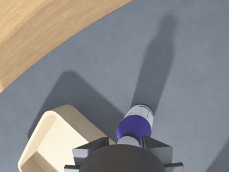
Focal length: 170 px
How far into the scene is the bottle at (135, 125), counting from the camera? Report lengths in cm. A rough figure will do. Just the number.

23

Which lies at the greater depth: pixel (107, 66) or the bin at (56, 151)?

bin at (56, 151)

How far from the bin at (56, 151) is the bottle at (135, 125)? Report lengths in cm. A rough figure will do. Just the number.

29

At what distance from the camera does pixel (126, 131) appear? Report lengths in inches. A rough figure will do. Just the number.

9

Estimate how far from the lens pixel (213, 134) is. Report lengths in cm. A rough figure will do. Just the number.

32

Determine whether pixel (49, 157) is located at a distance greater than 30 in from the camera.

no

